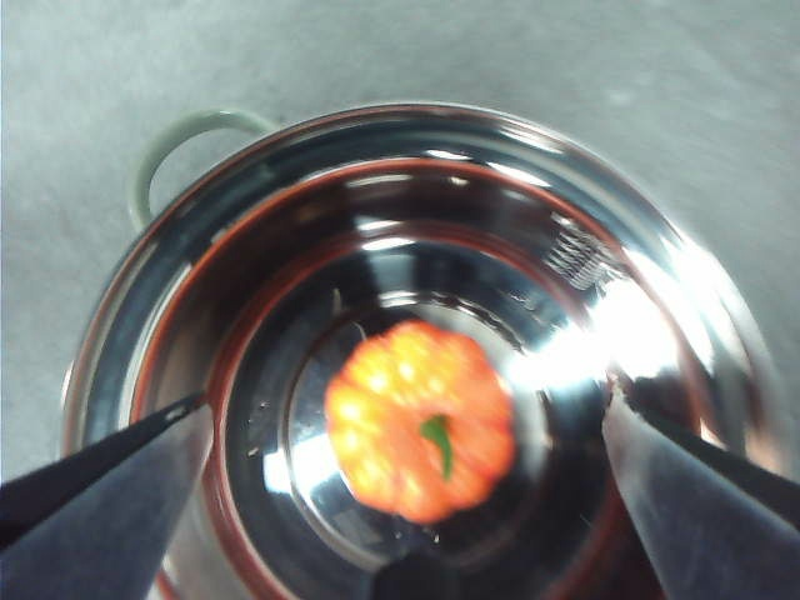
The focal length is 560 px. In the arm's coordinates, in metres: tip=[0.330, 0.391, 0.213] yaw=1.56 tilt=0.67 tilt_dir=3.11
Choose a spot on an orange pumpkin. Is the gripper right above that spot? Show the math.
Orange pumpkin: pixel (419, 439)
Spot straight below the gripper: (404, 430)
Offset right in the picture ≈ 0.005 m
Offset up in the picture ≈ -0.003 m
Picture right, in the arm's axes = (cos(yaw), sin(yaw)) = (cos(1.56), sin(1.56)) = (0.011, 1.000)
Picture up, in the arm's axes = (-sin(yaw), cos(yaw)) = (-1.000, 0.011)
Move = offset right · picture right + offset up · picture up = 0.005 · (0.011, 1.000) + (-0.003) · (-1.000, 0.011) = (0.003, 0.005) m
Goal = tip + move = (0.330, 0.391) + (0.003, 0.005) = (0.333, 0.396) m
Distance to move = √(0.003² + 0.005²) = 0.006 m
Lined up (within 0.02 m)? 0.006 < 0.02, so yes
